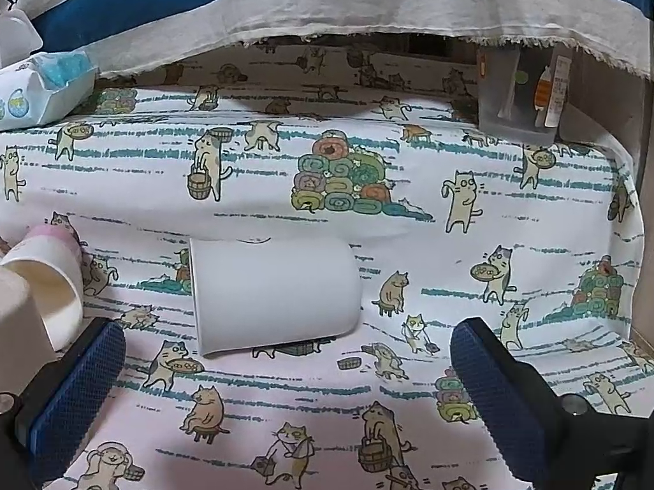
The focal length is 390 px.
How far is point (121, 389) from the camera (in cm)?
22.0
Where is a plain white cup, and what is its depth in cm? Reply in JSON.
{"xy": [273, 296], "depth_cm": 24.1}
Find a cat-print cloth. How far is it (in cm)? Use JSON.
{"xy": [289, 464], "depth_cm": 17.6}
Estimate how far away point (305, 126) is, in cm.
29.1
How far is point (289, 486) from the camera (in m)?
0.162
